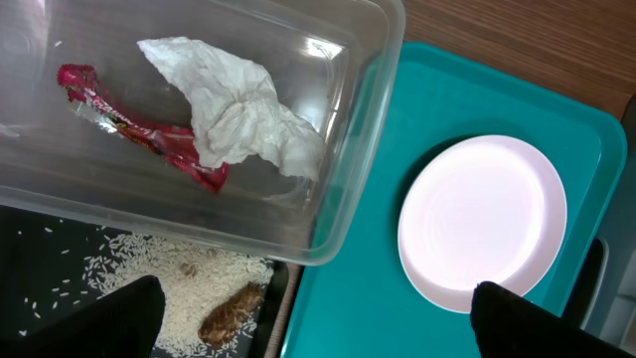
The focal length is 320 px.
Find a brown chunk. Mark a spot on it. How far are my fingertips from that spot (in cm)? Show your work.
Where the fingertips would meet: pixel (315, 294), depth ≈ 9.5 cm
Brown chunk: pixel (226, 318), depth ≈ 30.1 cm
Ahead = object depth − fingertip depth = 30.1 − 9.5 = 20.6 cm
Right of the fingertips ≈ -8.6 cm
Down from the fingertips ≈ 9.6 cm
Distance = √(ahead² + right² + down²) = √(20.6² + (-8.6)² + 9.6²) = 24.3 cm
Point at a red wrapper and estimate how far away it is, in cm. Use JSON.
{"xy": [169, 139], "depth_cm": 25.6}
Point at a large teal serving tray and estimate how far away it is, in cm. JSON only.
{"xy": [363, 316], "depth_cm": 34.6}
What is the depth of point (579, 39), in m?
0.337
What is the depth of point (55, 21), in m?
0.262
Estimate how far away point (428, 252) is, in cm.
34.0
